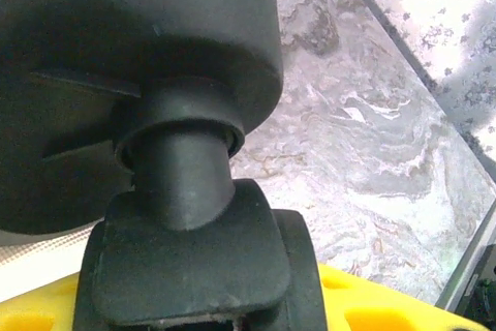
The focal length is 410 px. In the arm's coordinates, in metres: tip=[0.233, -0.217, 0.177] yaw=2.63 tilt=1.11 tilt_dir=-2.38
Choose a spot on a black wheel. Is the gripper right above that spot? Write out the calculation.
Black wheel: at (197, 282)
Going straight down, the gripper lands at: (197, 290)
Gap right in the image ≈ -0.016 m
Gap up in the image ≈ -0.006 m
Image right, in the arm's axes = (cos(yaw), sin(yaw)) = (cos(2.63), sin(2.63)) = (-0.872, 0.490)
Image up, in the arm's axes = (-sin(yaw), cos(yaw)) = (-0.490, -0.872)
Move = gap right * image right + gap up * image up = -0.016 * (-0.872, 0.490) + (-0.006) * (-0.490, -0.872) = (0.017, -0.003) m
Goal = tip + move = (0.233, -0.217) + (0.017, -0.003) = (0.250, -0.220) m
Distance to move = sqrt(0.017^2 + (-0.003)^2) = 0.017 m
Lined up (within 0.02 m)? 0.017 < 0.02, so yes
